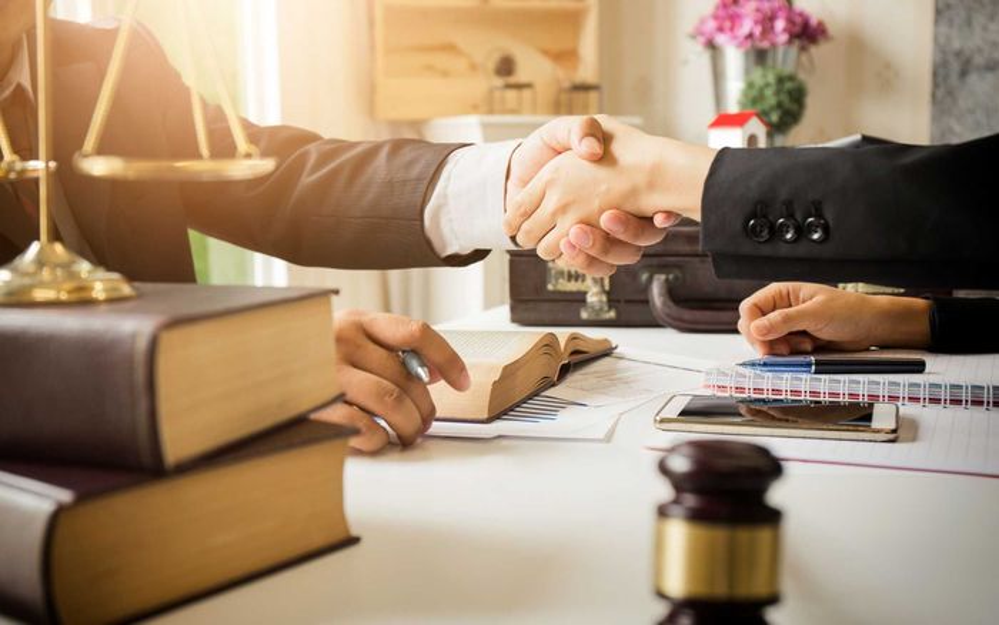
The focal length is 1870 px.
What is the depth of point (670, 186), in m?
1.42
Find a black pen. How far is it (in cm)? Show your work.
Location: (834, 364)
Edge pixels: (739, 364), (925, 366)
Span in pixels = √((925 − 739)² + (366 − 364)²) = 186 px
Actual span ≈ 13.4 cm
Distance from the camera = focal length × actual span ÷ span in pixels = 1870 × 13.4 ÷ 186 = 134.7 cm
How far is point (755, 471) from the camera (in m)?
0.75
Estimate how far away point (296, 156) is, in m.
1.59
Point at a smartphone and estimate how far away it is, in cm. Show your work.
Location: (778, 418)
Edge pixels: (658, 413), (898, 424)
Span in pixels = √((898 − 658)² + (424 − 413)²) = 240 px
Actual span ≈ 15.0 cm
Distance from the camera = focal length × actual span ÷ span in pixels = 1870 × 15.0 ÷ 240 = 116.9 cm
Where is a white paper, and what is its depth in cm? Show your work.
Location: (544, 420)
Edge pixels: (427, 434), (647, 400)
Span in pixels = √((647 − 427)² + (434 − 400)²) = 223 px
Actual span ≈ 14.3 cm
Distance from the camera = focal length × actual span ÷ span in pixels = 1870 × 14.3 ÷ 223 = 119.9 cm
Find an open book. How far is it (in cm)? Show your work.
Location: (510, 370)
Edge pixels: (433, 397), (605, 338)
Span in pixels = √((605 − 433)² + (397 − 338)²) = 182 px
Actual span ≈ 12.5 cm
Distance from the camera = focal length × actual span ÷ span in pixels = 1870 × 12.5 ÷ 182 = 128.4 cm
